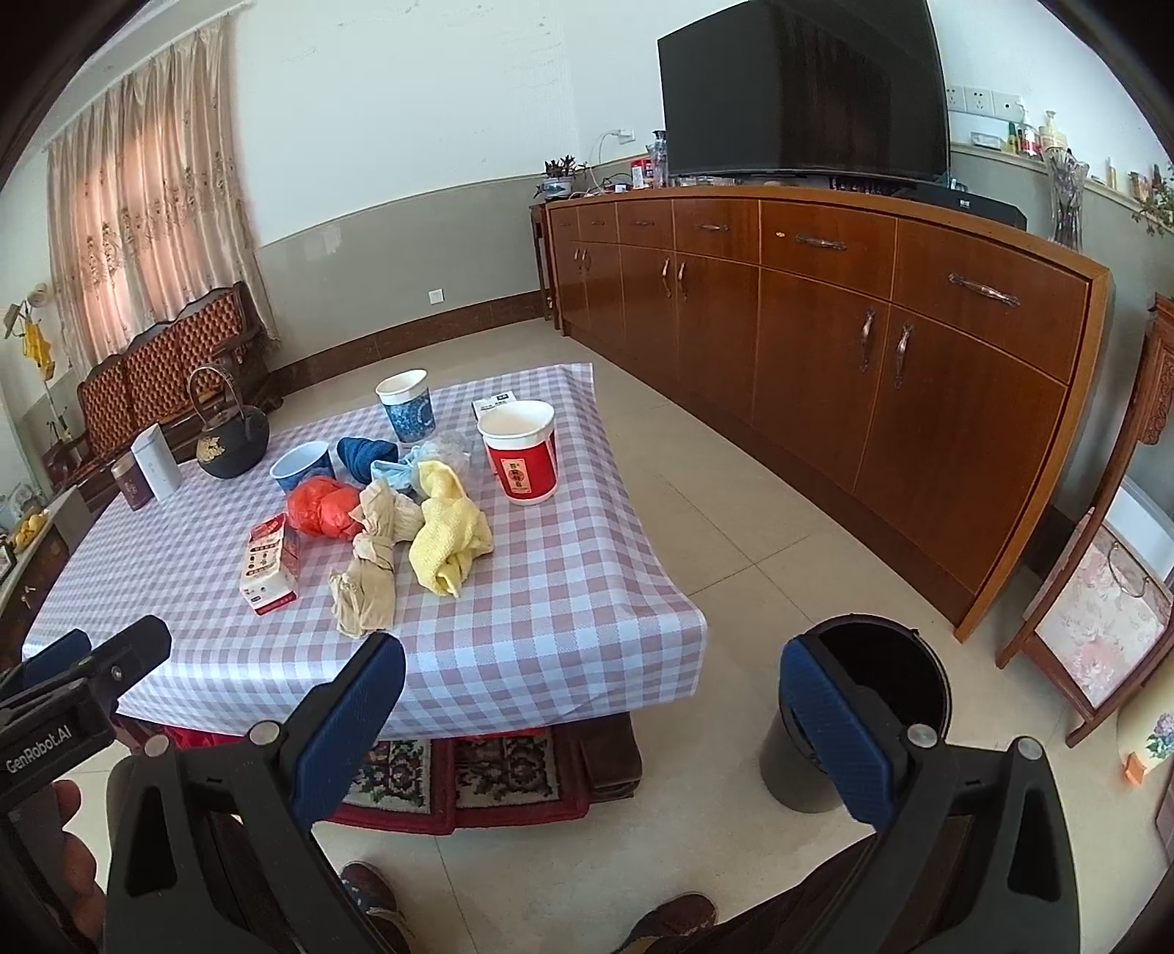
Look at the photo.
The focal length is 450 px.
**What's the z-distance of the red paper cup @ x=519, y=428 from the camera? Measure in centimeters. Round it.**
Approximately 38 cm.

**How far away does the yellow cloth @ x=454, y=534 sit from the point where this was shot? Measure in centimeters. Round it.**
Roughly 32 cm from the viewpoint.

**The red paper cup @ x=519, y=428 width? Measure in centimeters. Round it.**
It measures about 6 cm.

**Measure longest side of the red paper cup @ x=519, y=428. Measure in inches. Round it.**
Looks like 4 in.

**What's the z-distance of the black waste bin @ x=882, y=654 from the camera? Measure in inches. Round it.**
About 20 in from the camera.

